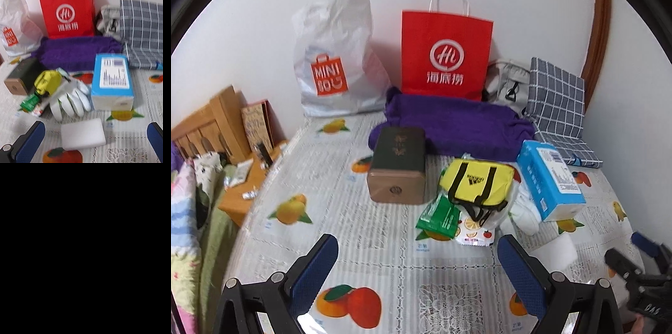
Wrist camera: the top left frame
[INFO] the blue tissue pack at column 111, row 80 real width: 9 centimetres
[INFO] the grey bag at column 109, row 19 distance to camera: 48 centimetres
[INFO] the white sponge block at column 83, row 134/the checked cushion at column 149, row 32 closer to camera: the white sponge block
